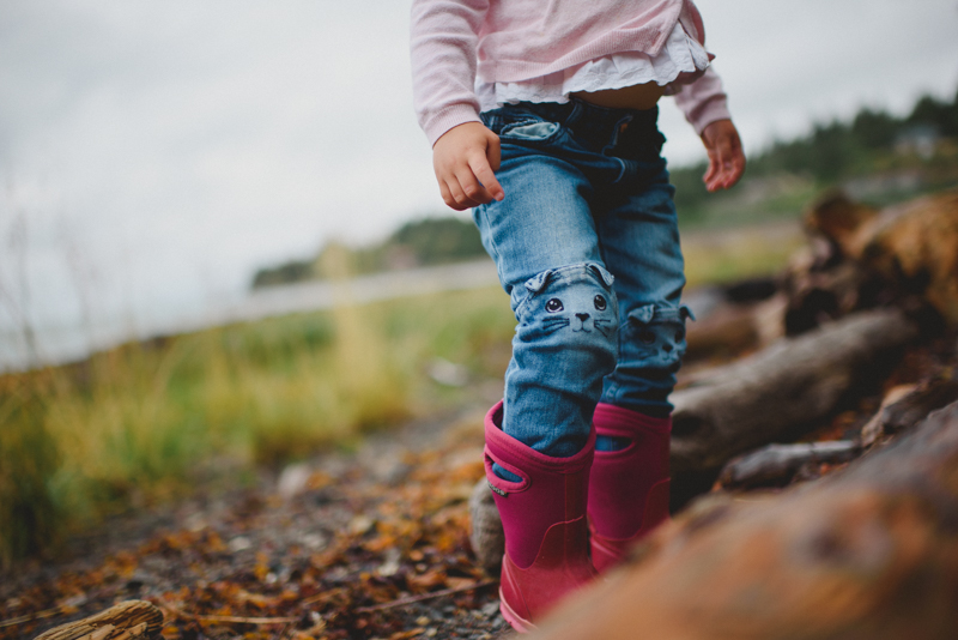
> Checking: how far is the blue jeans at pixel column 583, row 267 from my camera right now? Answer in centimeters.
54.2 centimeters.
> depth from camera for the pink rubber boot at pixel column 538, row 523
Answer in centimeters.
57.8 centimeters.
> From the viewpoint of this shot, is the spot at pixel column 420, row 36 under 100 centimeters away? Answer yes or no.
Yes.
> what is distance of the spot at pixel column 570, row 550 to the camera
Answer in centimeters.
59.1 centimeters.
